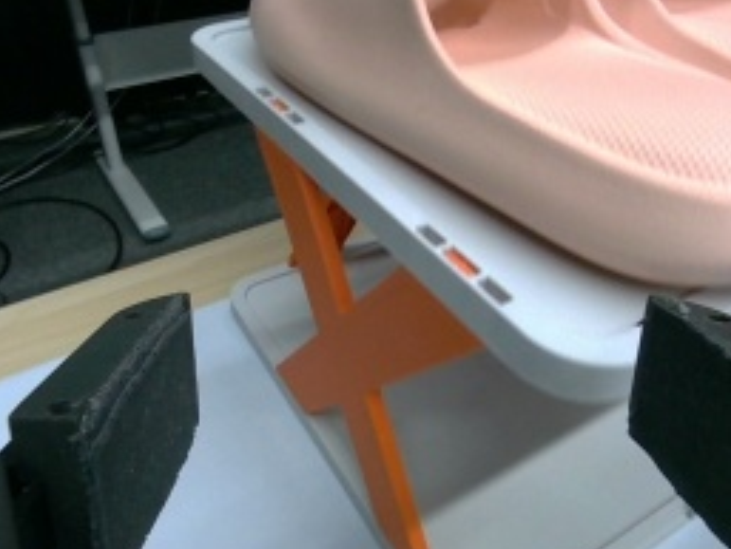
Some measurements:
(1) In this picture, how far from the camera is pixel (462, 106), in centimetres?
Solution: Roughly 17 centimetres.
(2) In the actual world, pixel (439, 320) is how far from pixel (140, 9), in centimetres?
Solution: Roughly 179 centimetres.
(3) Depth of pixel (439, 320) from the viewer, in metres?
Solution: Roughly 0.18 metres.
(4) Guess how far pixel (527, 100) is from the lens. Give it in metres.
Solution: Roughly 0.17 metres.
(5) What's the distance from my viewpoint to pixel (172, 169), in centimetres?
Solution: Roughly 183 centimetres.
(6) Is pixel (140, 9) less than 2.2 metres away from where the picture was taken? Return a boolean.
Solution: True
